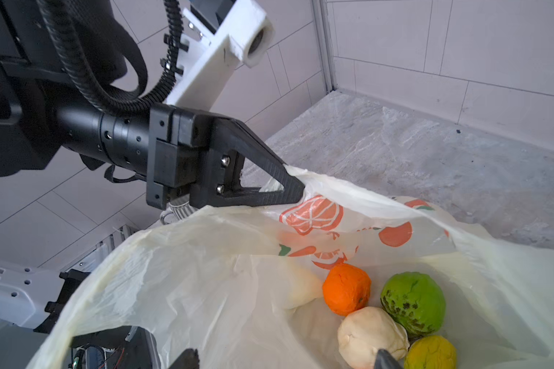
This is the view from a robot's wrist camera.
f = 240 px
To push the bumpy green ball away from the gripper, which side of it should your hand go on, right or left, as seen from the camera?
left
The yellow fruit at column 431, row 358 never gets reached by a sideways scan starting at the image centre if the scan goes which way, left or right?
left
Taking min over x of the image's centre point and the bumpy green ball, which would be picked, the centre or the object?
the centre
In a left-right flipped copy of this image, is the yellow fruit at column 431, row 358 to the left or right of the gripper?
left
